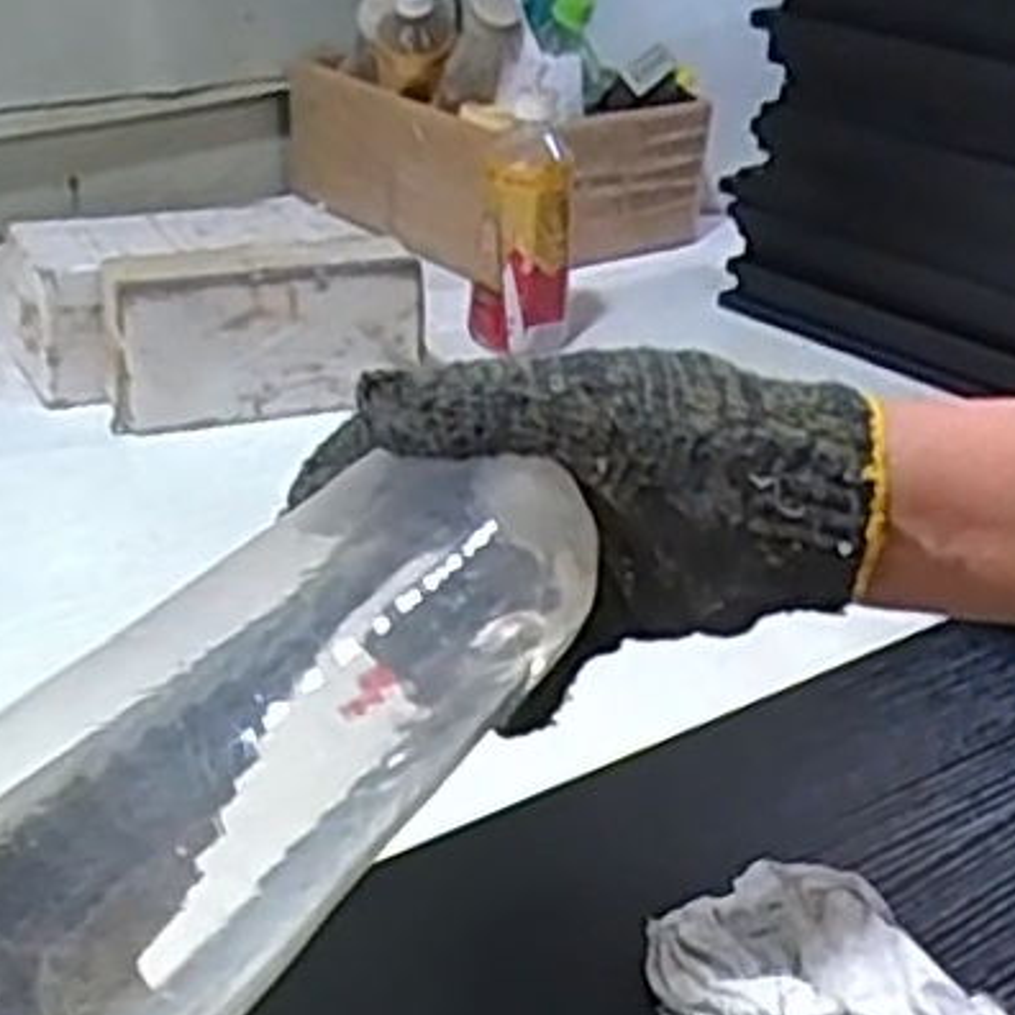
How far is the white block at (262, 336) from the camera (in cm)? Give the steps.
Edges: (108, 349), (424, 316)
True size ≈ 20.8 cm
Apparent size = √((424 − 108)² + (349 − 316)²) = 318 px
Focal length ≈ 1540 px
Distance = focal length × true size ÷ apparent size = 1540 × 20.8 ÷ 318 = 100.7 cm
